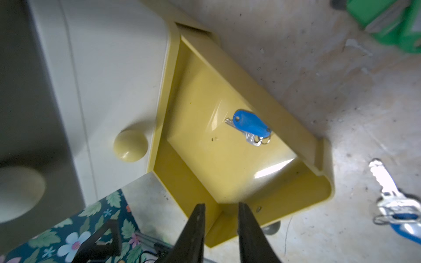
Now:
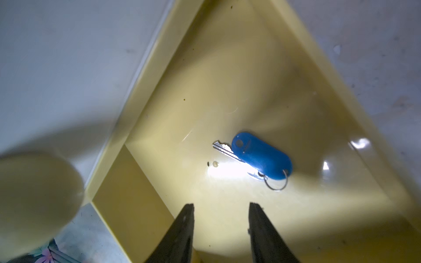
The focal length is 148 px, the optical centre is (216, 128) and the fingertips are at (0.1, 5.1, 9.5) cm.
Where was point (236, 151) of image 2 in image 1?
[236, 124]
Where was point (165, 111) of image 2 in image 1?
[183, 112]
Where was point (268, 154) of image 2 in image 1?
[254, 122]
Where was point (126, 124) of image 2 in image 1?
[158, 119]
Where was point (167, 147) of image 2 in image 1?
[189, 135]
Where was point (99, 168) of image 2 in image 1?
[153, 145]
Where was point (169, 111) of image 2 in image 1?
[185, 112]
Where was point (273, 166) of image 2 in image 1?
[260, 128]
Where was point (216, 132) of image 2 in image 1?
[216, 118]
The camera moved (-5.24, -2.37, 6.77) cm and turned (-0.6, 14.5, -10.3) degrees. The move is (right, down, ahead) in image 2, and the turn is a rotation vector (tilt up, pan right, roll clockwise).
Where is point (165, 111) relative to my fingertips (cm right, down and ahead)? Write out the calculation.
Match in image 1: (183, 112)
Lens distortion: small
Corrected for the turn = (183, 112) rotated by (0.6, -14.5, 10.3) degrees = (145, 99)
Parallax in x = 145 - 165 = -20 px
Pixels from centre = 145 - 216 = -71 px
Depth = (focal length * move right - pixels from centre * move ahead) / parallax = (148 * (-5.24) - (-71) * 6.77) / (-20) = (-775.52 - (-480.67)) / (-20) = -294.85 / (-20) = 14.7 cm
Right of the camera = (x - centre x) * depth / focal length = (165 - 216) * 14.7 / 148 = -5.1 cm
Down from the camera = (y - centre y) * depth / focal length = (111 - 128) * 14.7 / 148 = -1.7 cm
Offset = (right, down, depth) - fingertips = (-5.1, -1.7, 14.7) - (0.1, 5.1, 9.5) = (-5.2, -6.8, 5.2) cm
Between the fingers? no
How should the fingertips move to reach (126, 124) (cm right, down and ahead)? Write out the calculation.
Match in image 1: (158, 119)
Lens distortion: small
Corrected for the turn = (158, 119) rotated by (0.6, -14.5, 10.3) degrees = (112, 101)
Parallax in y = 101 - 124 = -23 px
Pixels from centre = 101 - 128 = -27 px
Depth = (focal length * move down - pixels from centre * move ahead) / parallax = (148 * (-2.37) - (-27) * 6.77) / (-23) = (-350.76 - (-182.79)) / (-23) = -167.97 / (-23) = 7.3 cm
Right of the camera = (x - centre x) * depth / focal length = (126 - 216) * 7.3 / 148 = -4.4 cm
Down from the camera = (y - centre y) * depth / focal length = (124 - 128) * 7.3 / 148 = -0.2 cm
Offset = (right, down, depth) - fingertips = (-4.4, -0.2, 7.3) - (0.1, 5.1, 9.5) = (-4.5, -5.3, -2.2) cm
Between the fingers? no
